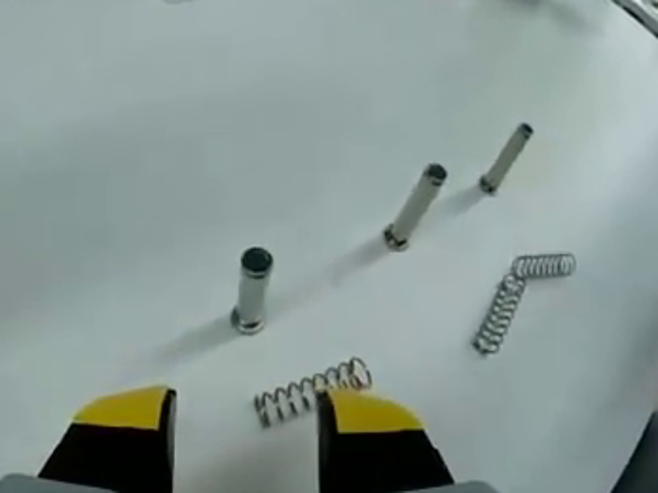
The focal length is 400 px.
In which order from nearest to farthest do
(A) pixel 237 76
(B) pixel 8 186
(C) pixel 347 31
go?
(B) pixel 8 186 < (A) pixel 237 76 < (C) pixel 347 31

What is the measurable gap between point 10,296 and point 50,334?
0.035 meters

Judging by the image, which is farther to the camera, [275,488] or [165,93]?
[165,93]

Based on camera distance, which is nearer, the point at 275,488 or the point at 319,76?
the point at 275,488

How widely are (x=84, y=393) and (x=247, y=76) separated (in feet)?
0.829

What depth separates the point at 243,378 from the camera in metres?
0.174

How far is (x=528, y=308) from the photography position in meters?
0.230

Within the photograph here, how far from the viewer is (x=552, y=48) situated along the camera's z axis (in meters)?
0.496

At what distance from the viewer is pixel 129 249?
0.194 meters

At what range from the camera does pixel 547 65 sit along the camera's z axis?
0.445 meters

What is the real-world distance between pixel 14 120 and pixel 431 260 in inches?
12.22

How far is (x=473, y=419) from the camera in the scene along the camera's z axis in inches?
7.31

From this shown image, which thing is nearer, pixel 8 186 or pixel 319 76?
pixel 8 186

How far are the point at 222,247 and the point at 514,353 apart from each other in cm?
17.8

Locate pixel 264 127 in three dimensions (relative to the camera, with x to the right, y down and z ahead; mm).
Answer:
(-43, -81, 262)

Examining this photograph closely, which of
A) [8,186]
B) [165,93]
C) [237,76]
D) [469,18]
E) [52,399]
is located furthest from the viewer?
[469,18]

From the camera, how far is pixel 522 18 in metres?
0.543

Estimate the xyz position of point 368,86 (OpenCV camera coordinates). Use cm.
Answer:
(3.7, -13.1, 31.4)

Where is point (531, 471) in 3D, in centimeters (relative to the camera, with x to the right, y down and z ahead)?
(11.7, 12.3, 17.5)

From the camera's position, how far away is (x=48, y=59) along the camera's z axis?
265 mm

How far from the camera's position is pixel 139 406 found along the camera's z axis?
0.091m

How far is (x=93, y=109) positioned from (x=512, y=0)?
2.385 feet

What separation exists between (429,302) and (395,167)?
98mm
